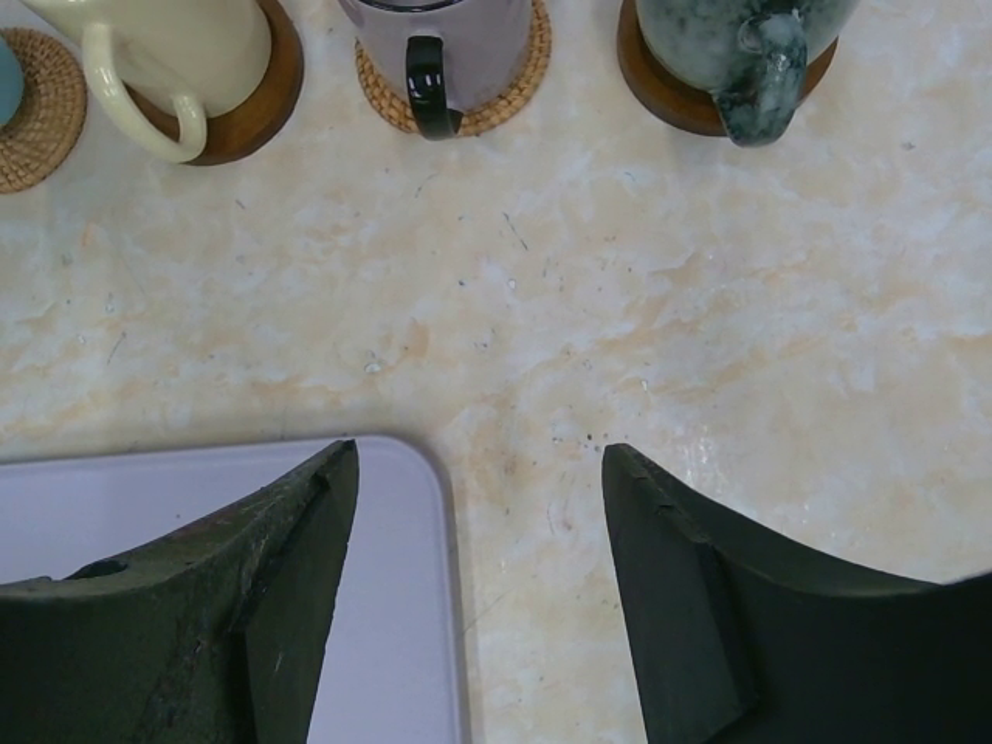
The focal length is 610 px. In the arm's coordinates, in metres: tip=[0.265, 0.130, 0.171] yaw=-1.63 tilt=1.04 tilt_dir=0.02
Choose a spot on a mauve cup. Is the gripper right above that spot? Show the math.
Mauve cup: at (450, 55)
Spot straight below the gripper: (521, 469)
Error right in the image ~ -0.026 m
Error up in the image ~ 0.173 m
Image right, in the arm's axes = (cos(yaw), sin(yaw)) = (cos(-1.63), sin(-1.63)) = (-0.059, -0.998)
Image up, in the arm's axes = (-sin(yaw), cos(yaw)) = (0.998, -0.059)
Move = error right * image right + error up * image up = -0.026 * (-0.059, -0.998) + 0.173 * (0.998, -0.059) = (0.174, 0.016) m
Goal = tip + move = (0.265, 0.130) + (0.174, 0.016) = (0.439, 0.146) m
Distance to move = sqrt(0.174**2 + 0.016**2) = 0.175 m
Lined up (within 0.02 m)? 0.175 >= 0.02, so no
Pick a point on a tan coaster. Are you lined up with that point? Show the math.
Tan coaster: at (39, 138)
Spot straight below the gripper: (521, 469)
Error right in the image ~ -0.272 m
Error up in the image ~ 0.183 m
Image right, in the arm's axes = (cos(yaw), sin(yaw)) = (cos(-1.63), sin(-1.63)) = (-0.059, -0.998)
Image up, in the arm's axes = (-sin(yaw), cos(yaw)) = (0.998, -0.059)
Move = error right * image right + error up * image up = -0.272 * (-0.059, -0.998) + 0.183 * (0.998, -0.059) = (0.199, 0.261) m
Goal = tip + move = (0.265, 0.130) + (0.199, 0.261) = (0.464, 0.391) m
Distance to move = sqrt(0.199**2 + 0.261**2) = 0.328 m
Lined up (within 0.02 m)? 0.328 >= 0.02, so no
